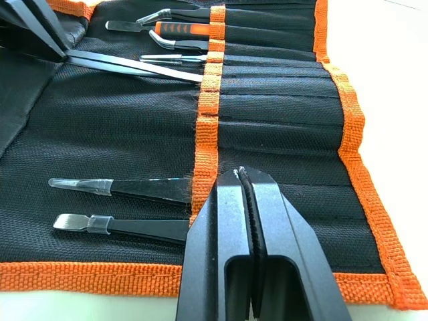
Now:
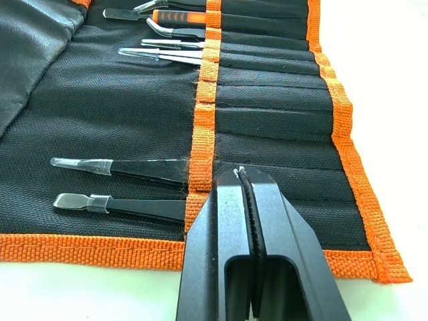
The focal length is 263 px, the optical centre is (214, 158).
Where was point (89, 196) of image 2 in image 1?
[89, 217]
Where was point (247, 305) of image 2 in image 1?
on the gripper
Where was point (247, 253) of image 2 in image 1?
on the gripper
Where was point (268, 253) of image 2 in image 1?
on the gripper
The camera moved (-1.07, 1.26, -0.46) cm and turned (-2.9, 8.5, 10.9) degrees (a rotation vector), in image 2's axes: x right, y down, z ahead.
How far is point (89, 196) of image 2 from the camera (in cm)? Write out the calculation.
In image 1: (89, 217)
Lens distortion: small
With the camera's turn undone = (89, 217) rotated by (2.9, -8.5, -10.9) degrees = (53, 235)
Shift in y = 235 - 196 = 39 px
Pixels from centre = 235 - 158 = 77 px
Depth = (focal length × move down - pixels from centre × move ahead) / shift = (263 × 1.26 - 77 × (-0.46)) / 39 = (331.38 - (-35.42)) / 39 = 366.8 / 39 = 9.4 cm
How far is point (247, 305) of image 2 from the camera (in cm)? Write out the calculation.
In image 1: it moves with the camera, so can't triangulate
Depth ≈ 6.2 cm
